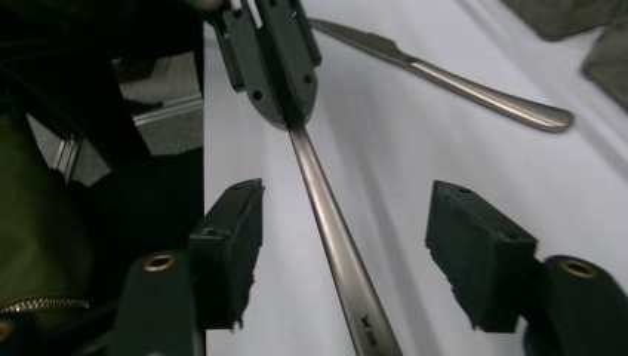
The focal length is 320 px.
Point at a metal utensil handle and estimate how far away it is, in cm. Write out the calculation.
Pixel: (545, 117)
Opposite edges: (407, 69), (570, 125)
Size in the image = √((570 - 407)² + (125 - 69)²) = 172 px
Actual size ≈ 10.8 cm
Depth = focal length × actual size / size in the image = 320 × 10.8 / 172 = 20.1 cm
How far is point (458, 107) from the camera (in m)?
0.215
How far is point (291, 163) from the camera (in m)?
0.215
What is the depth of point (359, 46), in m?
0.266
